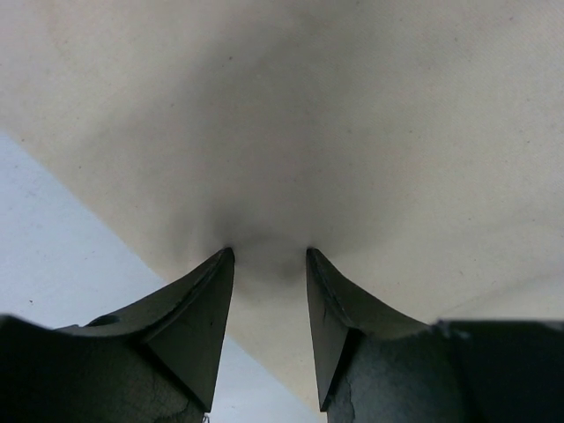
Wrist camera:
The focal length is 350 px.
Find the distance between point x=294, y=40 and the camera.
roughly 0.100 meters
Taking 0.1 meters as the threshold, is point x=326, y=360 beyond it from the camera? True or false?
false
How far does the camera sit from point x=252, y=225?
roughly 0.139 meters
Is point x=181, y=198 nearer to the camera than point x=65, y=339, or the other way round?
point x=65, y=339
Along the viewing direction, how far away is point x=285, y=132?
roughly 0.116 meters
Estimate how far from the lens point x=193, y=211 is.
roughly 0.136 meters
